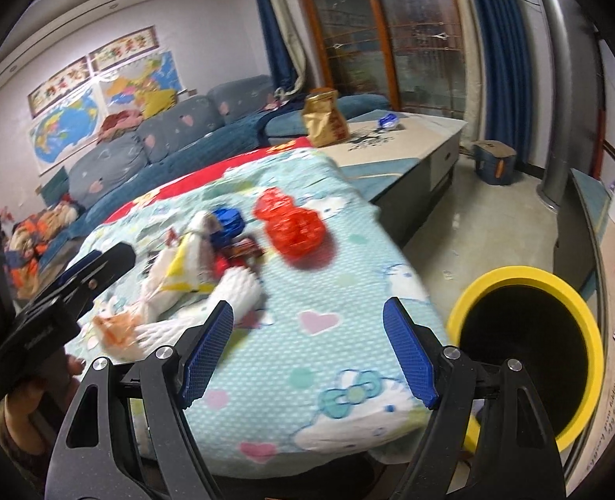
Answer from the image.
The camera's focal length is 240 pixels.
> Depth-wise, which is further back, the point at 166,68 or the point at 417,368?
the point at 166,68
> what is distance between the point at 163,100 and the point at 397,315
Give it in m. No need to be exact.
3.1 m
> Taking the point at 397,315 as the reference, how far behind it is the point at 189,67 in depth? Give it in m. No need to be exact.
2.0 m
